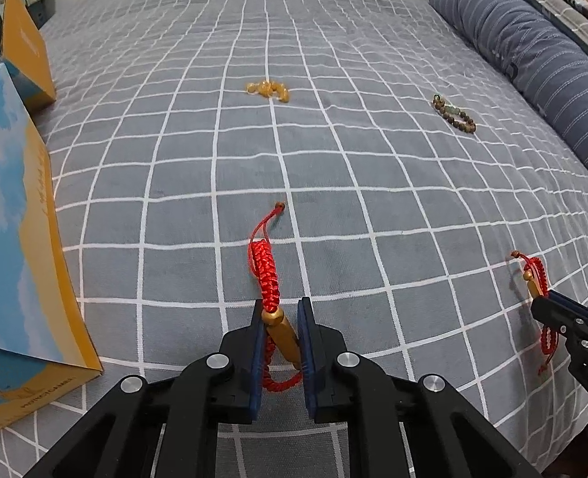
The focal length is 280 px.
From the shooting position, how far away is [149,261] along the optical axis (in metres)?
0.154

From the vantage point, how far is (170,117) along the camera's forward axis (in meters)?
0.225

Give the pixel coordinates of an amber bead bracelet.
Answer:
[268,90]

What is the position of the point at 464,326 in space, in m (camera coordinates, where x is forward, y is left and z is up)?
(0.154, -0.114, -0.057)

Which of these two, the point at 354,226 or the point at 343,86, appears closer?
the point at 354,226

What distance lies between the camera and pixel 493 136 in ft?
0.925

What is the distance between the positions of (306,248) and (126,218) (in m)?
0.123

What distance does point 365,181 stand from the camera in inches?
7.91

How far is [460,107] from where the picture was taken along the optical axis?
310 mm

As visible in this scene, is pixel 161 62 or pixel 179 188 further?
pixel 161 62

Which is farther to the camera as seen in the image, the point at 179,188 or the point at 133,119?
the point at 133,119

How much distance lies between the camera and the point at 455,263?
0.582ft

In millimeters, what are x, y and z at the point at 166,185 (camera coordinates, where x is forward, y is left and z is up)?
(182, 91, 39)

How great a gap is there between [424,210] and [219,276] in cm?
15.5

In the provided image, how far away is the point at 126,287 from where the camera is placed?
145 mm

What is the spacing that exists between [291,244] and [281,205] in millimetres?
29

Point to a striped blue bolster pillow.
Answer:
(555,72)

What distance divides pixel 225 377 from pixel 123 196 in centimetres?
16.3

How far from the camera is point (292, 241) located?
171 mm
